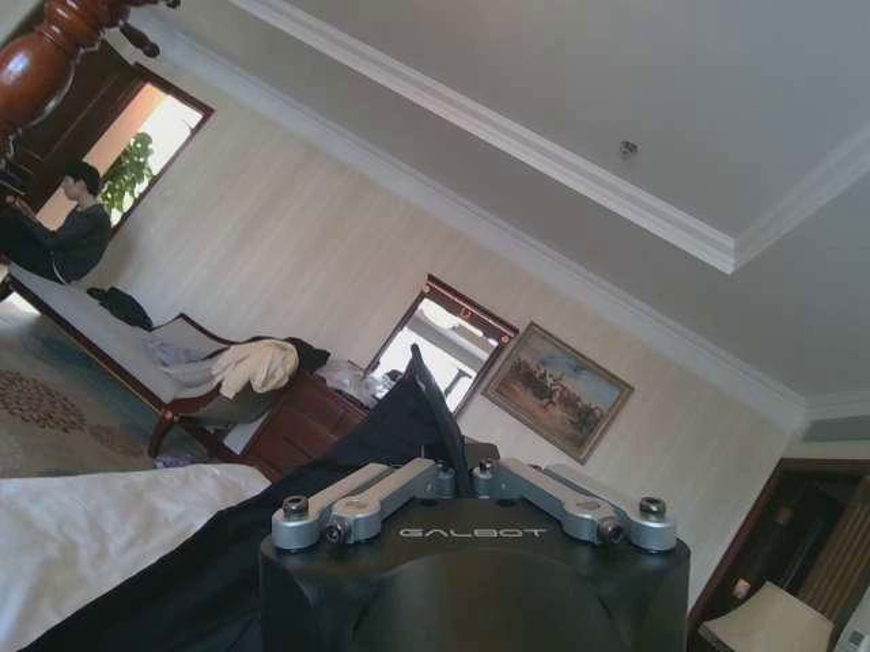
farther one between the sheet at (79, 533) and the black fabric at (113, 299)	The black fabric.
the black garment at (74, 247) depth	3.4 meters.
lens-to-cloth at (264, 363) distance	3.1 meters.
